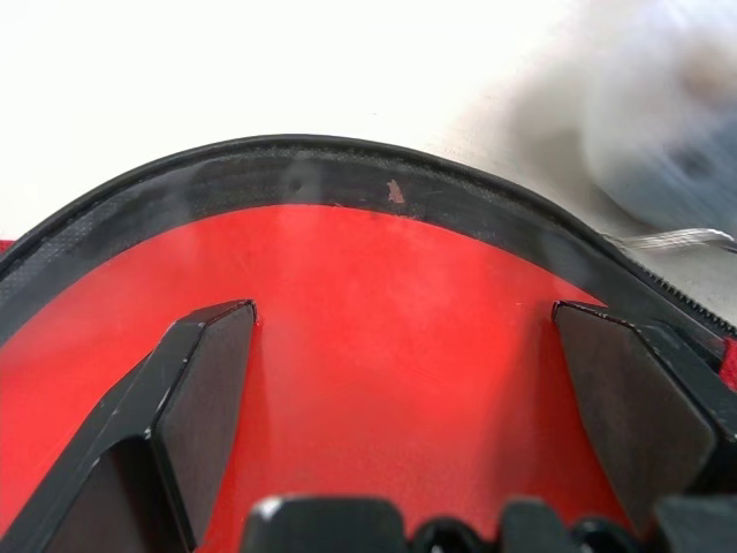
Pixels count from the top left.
**Depth estimate for the spot at x=90, y=209, please.
a. 173 mm
b. 78 mm
c. 116 mm
d. 259 mm**
c

**Would you say the spot at x=633, y=292 or the spot at x=646, y=413 is farther from the camera?
a. the spot at x=646, y=413
b. the spot at x=633, y=292**
b

**What's the range from the camera to the spot at x=666, y=281?
a. 104 mm
b. 73 mm**
a

**From where this photo was taken, how far away is the spot at x=82, y=439?
a. 199 mm
b. 31 mm
c. 107 mm
d. 58 mm**
d

**is the camera less than 60 mm away from the spot at x=574, y=370
a. Yes
b. No**
b

**How far is it from the spot at x=90, y=209 over to the spot at x=646, y=413?
a. 131 mm
b. 224 mm**
a

**Guess how far the spot at x=540, y=280 is from the lens.
a. 32 mm
b. 108 mm
c. 59 mm**
b

**how far apart the spot at x=666, y=281 and the spot at x=540, y=280
a. 28 mm
b. 15 mm**
a

